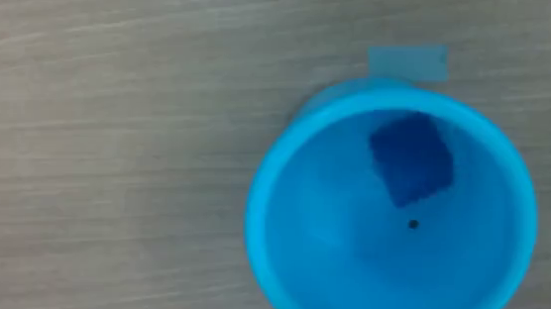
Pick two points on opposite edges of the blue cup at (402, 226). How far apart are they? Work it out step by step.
True size ≈ 9.7 cm
Endpoints: (254, 177), (526, 268)
Apparent size = √((526 - 254)² + (268 - 177)²) = 287 px
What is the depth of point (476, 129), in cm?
19.6
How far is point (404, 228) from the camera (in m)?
0.279
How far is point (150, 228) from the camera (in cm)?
29.0
